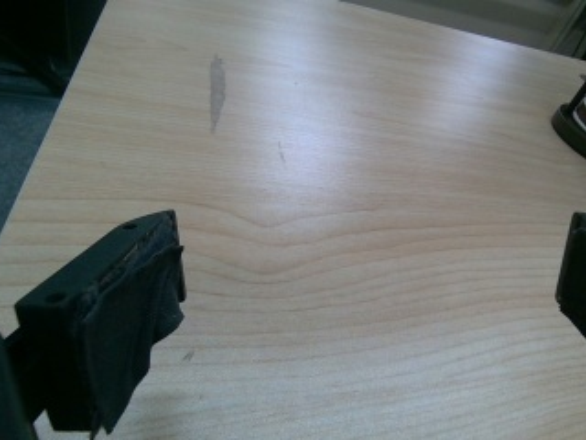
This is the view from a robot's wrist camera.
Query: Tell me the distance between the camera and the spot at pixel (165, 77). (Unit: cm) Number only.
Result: 24.4
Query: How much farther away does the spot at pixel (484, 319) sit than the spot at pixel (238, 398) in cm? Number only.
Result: 4.0
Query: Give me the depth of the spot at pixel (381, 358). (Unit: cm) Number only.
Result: 14.1
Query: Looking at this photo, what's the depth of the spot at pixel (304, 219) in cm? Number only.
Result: 18.4
